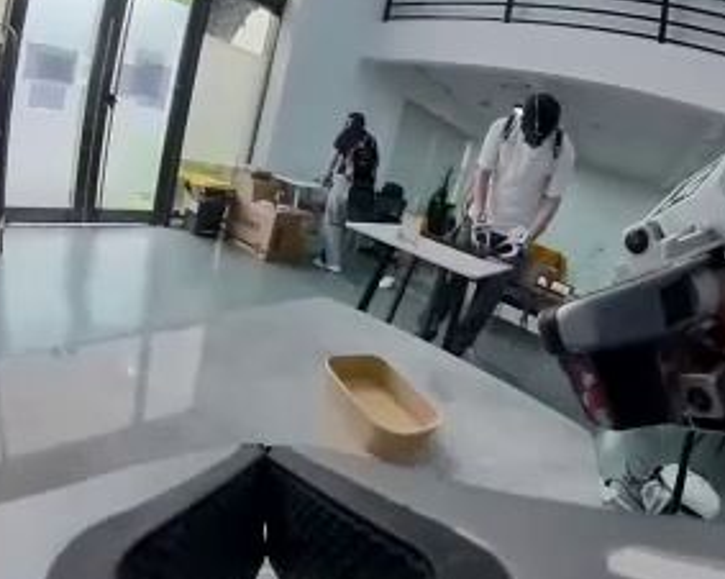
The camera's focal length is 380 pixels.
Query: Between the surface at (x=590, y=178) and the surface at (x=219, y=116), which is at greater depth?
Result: the surface at (x=590, y=178)
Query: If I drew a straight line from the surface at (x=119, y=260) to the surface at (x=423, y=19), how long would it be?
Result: about 13.6 feet
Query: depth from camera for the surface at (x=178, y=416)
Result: about 1.3 feet
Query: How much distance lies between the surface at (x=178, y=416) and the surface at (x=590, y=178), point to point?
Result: about 25.4 feet
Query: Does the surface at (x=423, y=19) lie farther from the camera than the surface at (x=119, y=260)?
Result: yes
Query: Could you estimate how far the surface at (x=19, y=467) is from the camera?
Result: about 0.8 feet
